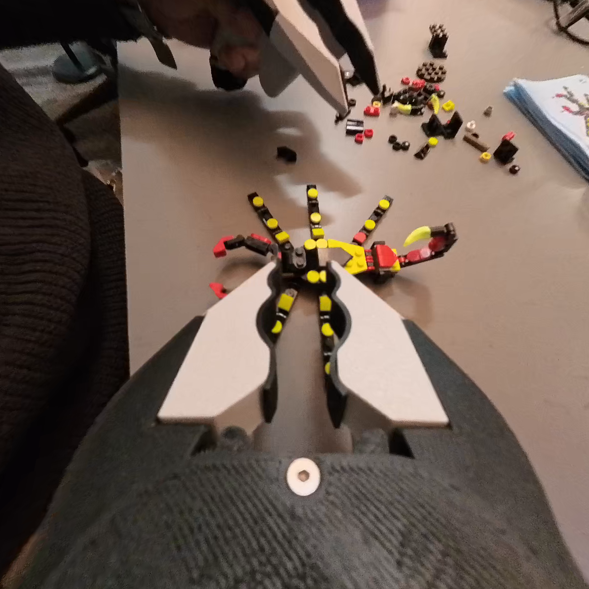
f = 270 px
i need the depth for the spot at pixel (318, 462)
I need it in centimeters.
5.3

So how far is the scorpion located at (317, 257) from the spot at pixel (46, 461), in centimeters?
20.1

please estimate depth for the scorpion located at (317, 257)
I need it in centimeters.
17.5

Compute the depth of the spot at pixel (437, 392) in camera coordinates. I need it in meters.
0.069

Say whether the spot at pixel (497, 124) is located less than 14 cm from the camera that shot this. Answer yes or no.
No.

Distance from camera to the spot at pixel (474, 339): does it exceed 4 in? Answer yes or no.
Yes.

